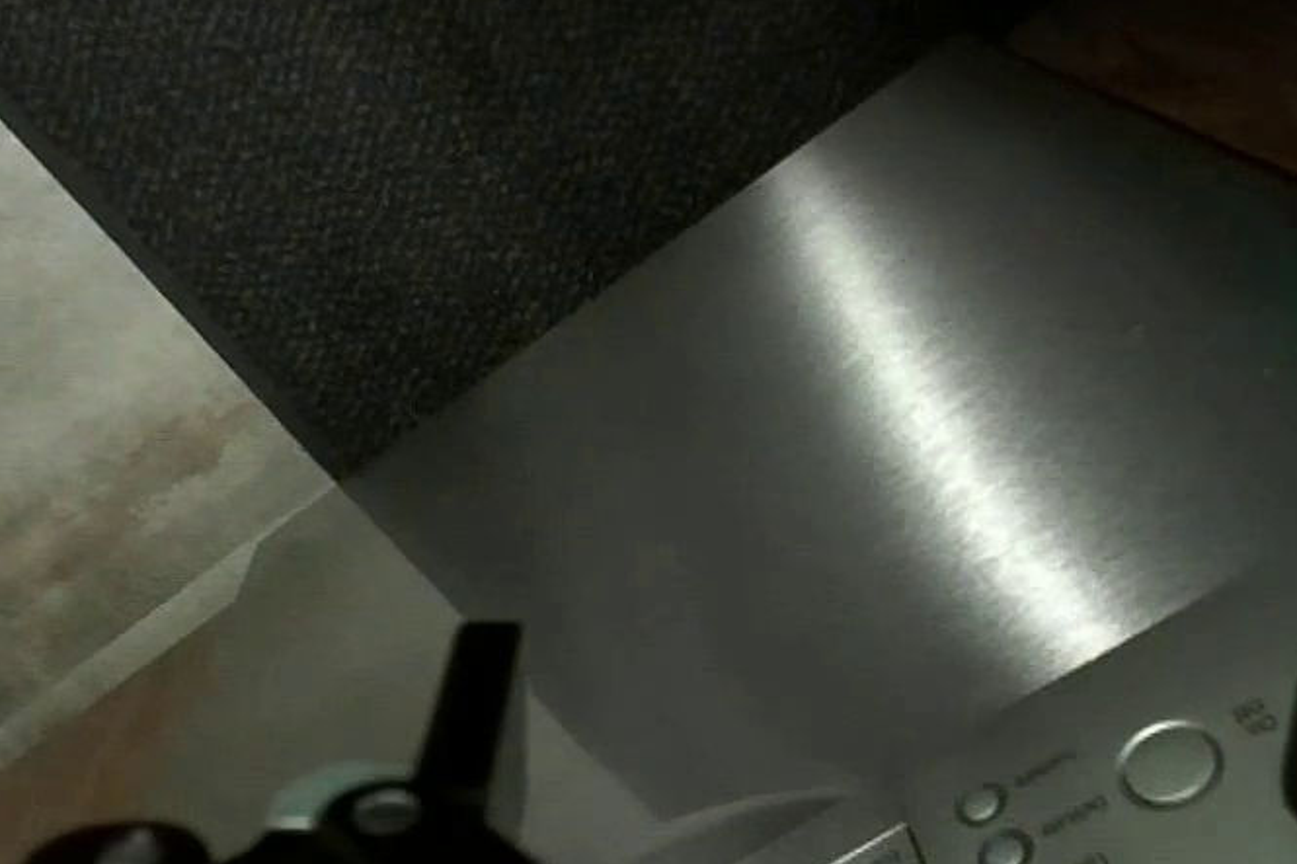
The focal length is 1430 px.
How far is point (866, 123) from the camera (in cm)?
86.8
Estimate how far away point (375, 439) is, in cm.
108.2
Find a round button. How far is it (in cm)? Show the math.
Location: (1175, 755)
Edge pixels: (1120, 764), (1219, 764)
Apparent span = 1219 - 1120 = 99 px
Actual span ≈ 2.1 cm
Depth = focal length * actual span / apparent span = 1430 * 2.1 / 99 = 30.3 cm
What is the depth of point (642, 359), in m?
0.80
